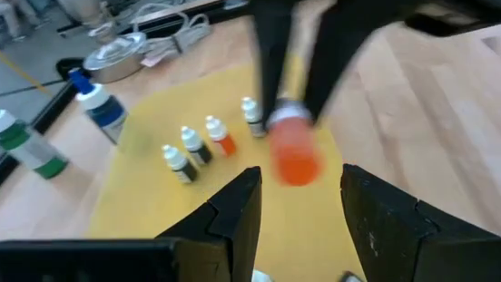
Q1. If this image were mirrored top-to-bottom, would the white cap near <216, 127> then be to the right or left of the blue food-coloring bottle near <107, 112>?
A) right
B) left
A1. A

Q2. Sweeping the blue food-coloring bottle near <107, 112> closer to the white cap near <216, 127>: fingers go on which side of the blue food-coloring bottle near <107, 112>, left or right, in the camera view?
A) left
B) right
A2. A

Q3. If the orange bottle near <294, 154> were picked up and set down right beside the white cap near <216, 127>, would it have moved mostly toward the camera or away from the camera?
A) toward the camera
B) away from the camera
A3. B

